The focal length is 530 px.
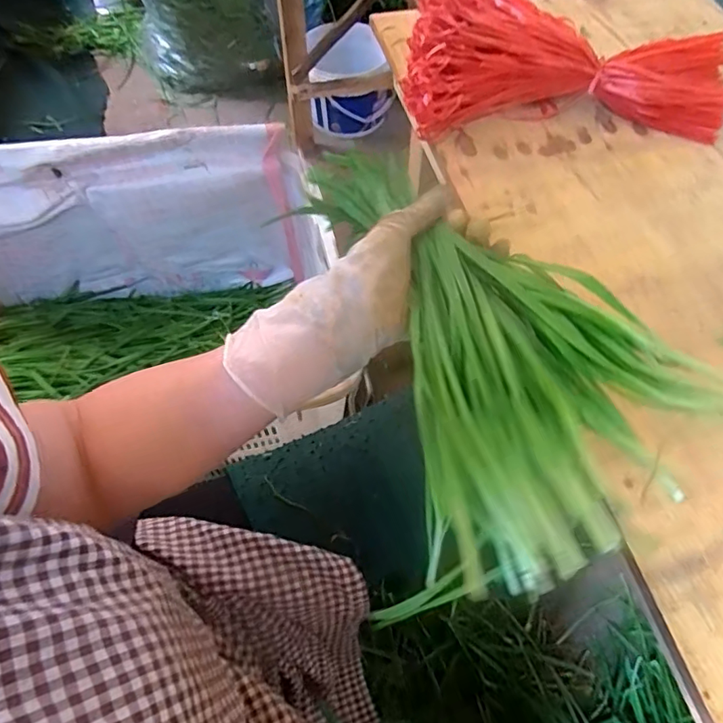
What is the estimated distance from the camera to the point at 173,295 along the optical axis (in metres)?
1.089

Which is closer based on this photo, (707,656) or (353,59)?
(707,656)

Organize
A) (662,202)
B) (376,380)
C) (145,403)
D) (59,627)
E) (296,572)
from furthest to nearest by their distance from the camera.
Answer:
(376,380)
(662,202)
(296,572)
(145,403)
(59,627)

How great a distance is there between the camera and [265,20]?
1392 mm

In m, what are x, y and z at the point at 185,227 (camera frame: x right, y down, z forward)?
(-0.304, -0.231, 0.930)

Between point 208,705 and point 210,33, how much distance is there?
157.9 centimetres

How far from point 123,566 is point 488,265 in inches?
10.01

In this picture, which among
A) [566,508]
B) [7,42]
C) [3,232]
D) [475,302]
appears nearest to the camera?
[566,508]

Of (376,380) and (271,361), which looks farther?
(376,380)

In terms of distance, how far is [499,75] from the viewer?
530 millimetres

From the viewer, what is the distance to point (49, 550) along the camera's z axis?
0.766ft

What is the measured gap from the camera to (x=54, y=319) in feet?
3.211

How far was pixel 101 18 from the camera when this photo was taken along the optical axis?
5.532ft

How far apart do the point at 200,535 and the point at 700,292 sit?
1.573ft

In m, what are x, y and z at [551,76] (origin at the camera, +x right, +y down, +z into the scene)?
(0.196, -0.293, 0.542)

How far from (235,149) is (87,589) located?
2.523 ft

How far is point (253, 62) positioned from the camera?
1489 millimetres

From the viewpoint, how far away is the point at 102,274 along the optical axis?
0.997m

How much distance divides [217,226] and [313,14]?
0.894 meters

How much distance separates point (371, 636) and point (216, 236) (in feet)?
2.397

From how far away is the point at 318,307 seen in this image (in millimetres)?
324

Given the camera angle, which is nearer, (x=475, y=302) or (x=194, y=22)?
(x=475, y=302)

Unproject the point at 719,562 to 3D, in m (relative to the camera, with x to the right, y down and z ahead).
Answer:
(0.236, 0.132, 0.334)
